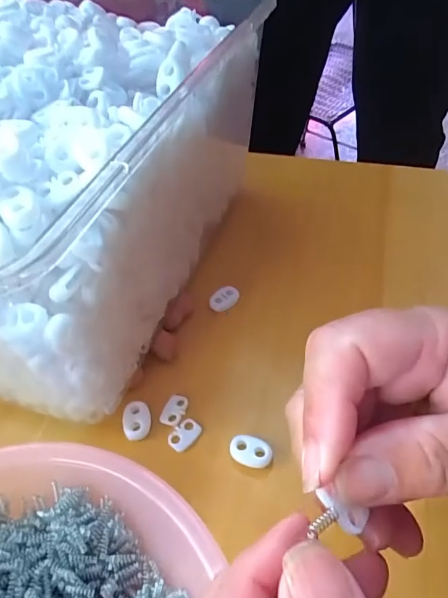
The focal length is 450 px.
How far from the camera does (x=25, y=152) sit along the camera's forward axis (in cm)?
18.4

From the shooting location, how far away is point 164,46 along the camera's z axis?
25.5 cm

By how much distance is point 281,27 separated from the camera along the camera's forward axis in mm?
625

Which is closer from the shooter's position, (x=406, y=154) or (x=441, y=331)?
(x=441, y=331)

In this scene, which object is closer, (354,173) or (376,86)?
(354,173)

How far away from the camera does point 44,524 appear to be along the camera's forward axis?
0.658 feet

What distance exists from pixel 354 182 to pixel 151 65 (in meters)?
0.230

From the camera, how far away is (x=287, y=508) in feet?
0.697

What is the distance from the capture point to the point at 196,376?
27.2 cm

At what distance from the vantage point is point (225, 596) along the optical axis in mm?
109

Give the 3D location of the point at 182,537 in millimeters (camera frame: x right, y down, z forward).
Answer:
(-17, 97, 182)

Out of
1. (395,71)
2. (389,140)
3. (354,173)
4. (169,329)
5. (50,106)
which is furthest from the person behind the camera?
(389,140)

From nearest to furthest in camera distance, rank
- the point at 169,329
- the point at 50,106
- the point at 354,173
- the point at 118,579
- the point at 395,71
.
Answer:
the point at 118,579
the point at 50,106
the point at 169,329
the point at 354,173
the point at 395,71

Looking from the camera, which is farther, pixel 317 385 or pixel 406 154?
pixel 406 154

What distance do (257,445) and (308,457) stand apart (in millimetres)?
111

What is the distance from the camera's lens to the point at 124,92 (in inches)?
9.37

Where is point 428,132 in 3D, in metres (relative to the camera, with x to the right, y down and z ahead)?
(0.350, -0.284, 0.762)

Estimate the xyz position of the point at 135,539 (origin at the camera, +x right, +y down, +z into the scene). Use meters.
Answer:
(-0.039, 0.106, 0.198)

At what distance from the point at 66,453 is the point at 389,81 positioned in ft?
2.232

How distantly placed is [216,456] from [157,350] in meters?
0.074

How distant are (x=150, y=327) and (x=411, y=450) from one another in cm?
16.5

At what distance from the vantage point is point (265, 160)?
0.406 meters
